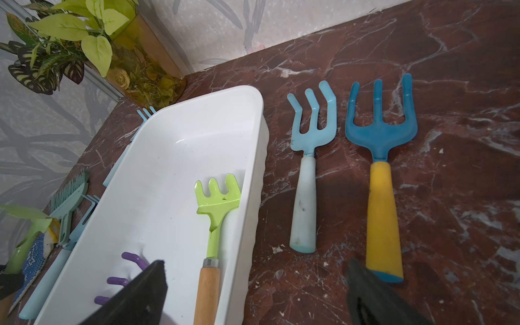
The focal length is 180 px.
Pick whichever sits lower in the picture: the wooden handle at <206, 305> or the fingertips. the wooden handle at <206, 305>
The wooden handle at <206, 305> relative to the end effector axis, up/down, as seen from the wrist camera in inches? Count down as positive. 4.6
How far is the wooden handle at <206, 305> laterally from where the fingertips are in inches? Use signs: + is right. -2.0
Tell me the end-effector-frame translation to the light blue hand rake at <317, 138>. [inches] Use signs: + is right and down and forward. (3.2, -0.3, 6.7)
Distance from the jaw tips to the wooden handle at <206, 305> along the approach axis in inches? 1.8
